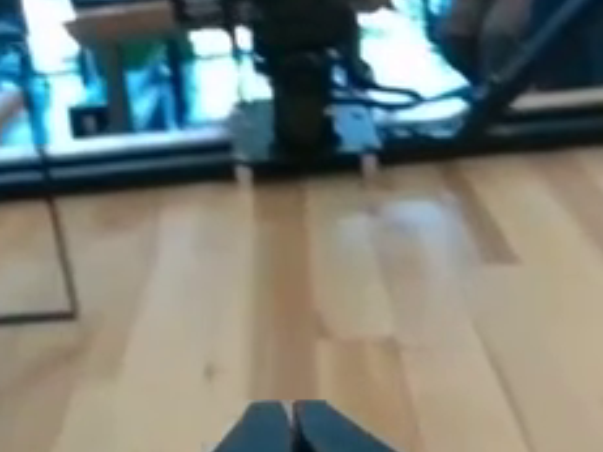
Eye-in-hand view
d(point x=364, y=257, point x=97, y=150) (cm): 35.8
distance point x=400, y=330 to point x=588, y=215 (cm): 21.4
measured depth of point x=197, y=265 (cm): 60.3
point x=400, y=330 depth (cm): 48.9
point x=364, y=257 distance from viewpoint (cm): 59.0
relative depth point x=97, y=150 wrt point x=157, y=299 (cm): 27.8
